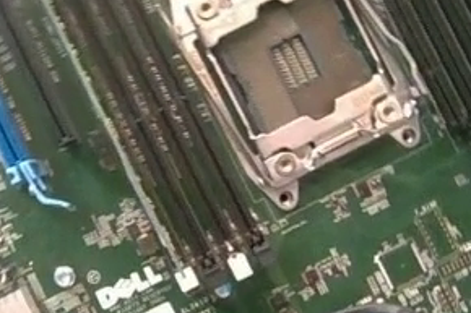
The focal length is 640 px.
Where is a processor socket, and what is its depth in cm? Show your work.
Location: (301, 68)
Opposite edges: (211, 106), (381, 18)
Apparent size = √((381 - 211)² + (106 - 18)²) = 191 px
Actual size ≈ 7.7 cm
Distance = focal length × actual size / apparent size = 640 × 7.7 / 191 = 25.8 cm
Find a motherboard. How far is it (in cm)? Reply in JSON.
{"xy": [142, 85], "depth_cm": 25.5}
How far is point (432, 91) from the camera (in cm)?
25.6
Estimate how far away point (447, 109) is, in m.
0.255
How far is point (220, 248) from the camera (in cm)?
25.1
